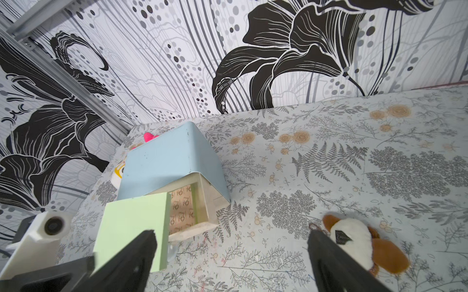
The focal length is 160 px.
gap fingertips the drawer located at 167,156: 25.5 cm
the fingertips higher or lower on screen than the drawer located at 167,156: lower
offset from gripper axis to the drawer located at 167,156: left by 12.6 cm, down by 7.1 cm
